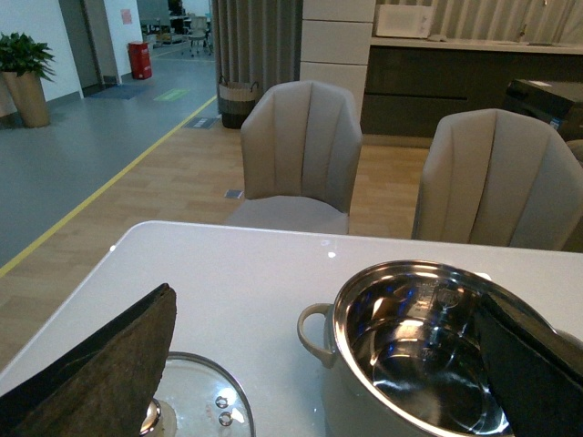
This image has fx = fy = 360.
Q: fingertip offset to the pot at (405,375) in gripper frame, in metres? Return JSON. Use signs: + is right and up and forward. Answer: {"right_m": 0.135, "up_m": -0.320, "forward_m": 0.218}
